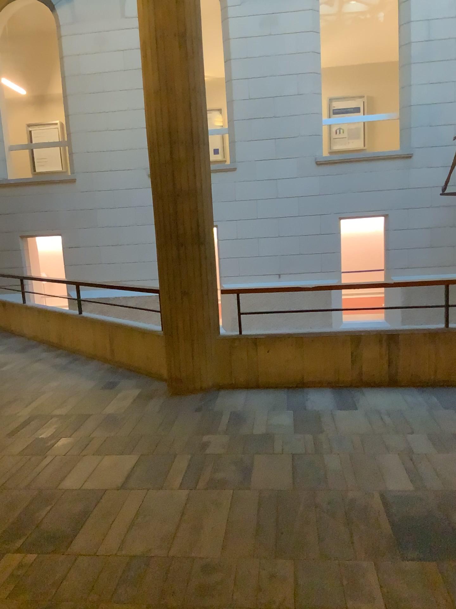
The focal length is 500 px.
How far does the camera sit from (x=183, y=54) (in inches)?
168

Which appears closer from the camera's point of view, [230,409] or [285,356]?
[230,409]

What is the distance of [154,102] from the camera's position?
4270mm

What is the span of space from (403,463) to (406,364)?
1581 millimetres

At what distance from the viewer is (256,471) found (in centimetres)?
310

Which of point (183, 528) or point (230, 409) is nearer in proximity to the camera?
point (183, 528)

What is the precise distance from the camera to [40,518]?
8.95ft

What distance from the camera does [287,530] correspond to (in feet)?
8.19

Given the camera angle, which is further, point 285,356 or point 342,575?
point 285,356

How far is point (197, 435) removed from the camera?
3693mm

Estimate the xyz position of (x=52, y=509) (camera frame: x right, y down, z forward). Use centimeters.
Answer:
(-97, 118, 281)

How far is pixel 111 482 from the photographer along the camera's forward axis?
10.1ft

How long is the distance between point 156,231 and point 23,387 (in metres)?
2.08

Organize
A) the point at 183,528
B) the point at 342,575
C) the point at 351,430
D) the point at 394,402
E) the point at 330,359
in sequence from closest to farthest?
1. the point at 342,575
2. the point at 183,528
3. the point at 351,430
4. the point at 394,402
5. the point at 330,359

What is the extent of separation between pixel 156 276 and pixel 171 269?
16 cm

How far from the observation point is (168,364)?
4.73 meters

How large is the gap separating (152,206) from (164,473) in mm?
2308

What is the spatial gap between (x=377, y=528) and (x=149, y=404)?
242cm

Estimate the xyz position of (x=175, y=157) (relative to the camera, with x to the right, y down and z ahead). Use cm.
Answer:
(-44, -121, 435)

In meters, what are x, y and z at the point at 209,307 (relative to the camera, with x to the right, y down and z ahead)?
(-0.16, 0.08, 4.60)

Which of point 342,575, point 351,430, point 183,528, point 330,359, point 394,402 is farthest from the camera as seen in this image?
point 330,359

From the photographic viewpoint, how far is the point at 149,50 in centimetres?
421

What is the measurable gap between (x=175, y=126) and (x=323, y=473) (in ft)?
9.87
